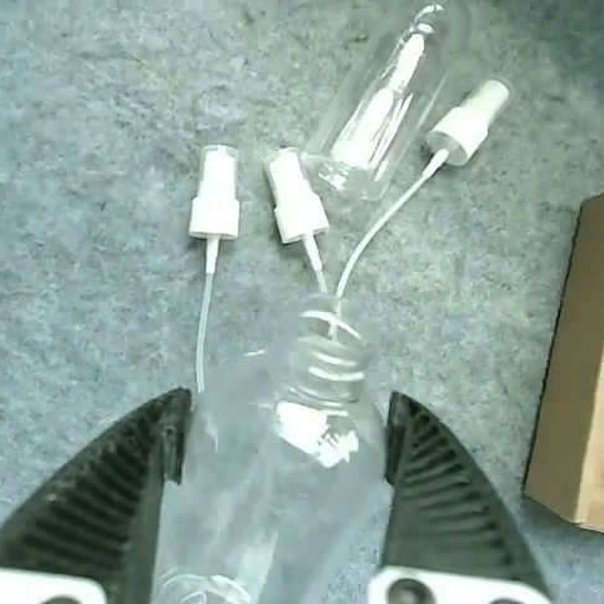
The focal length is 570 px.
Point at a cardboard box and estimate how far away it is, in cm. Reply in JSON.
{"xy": [583, 475], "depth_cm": 24.3}
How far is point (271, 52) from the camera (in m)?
0.28
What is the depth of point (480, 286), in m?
0.28
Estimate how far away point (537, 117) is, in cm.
28.7
